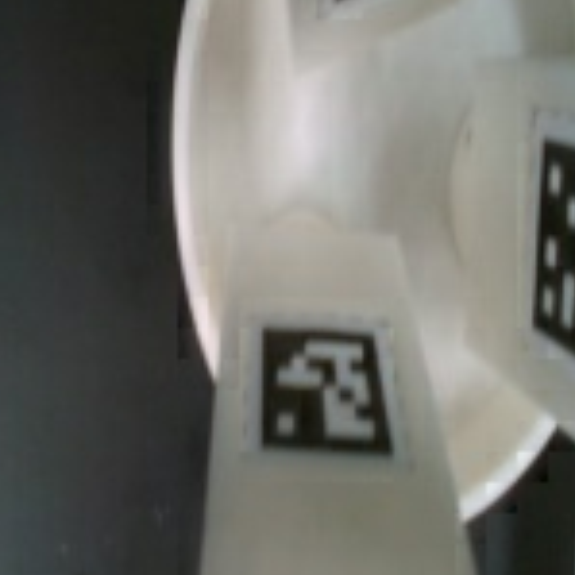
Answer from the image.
Q: If you measured from the camera, how much farther would the surface at (x=364, y=28) be than the white rectangular plastic leg block at pixel (x=329, y=476)?
A: 35 mm
Q: Say which is nearer to the lens: the surface at (x=526, y=383) or the surface at (x=457, y=418).
A: the surface at (x=526, y=383)
Q: Tell me the distance from the camera to the surface at (x=187, y=522).
A: 179 mm
Q: which is nearer, the surface at (x=530, y=164) or the surface at (x=25, y=546)
A: the surface at (x=530, y=164)
Q: distance from camera to the surface at (x=302, y=272)?
A: 123 mm
Q: distance between the white rectangular plastic leg block at pixel (x=329, y=476) and the surface at (x=530, y=164)?
A: 58 mm
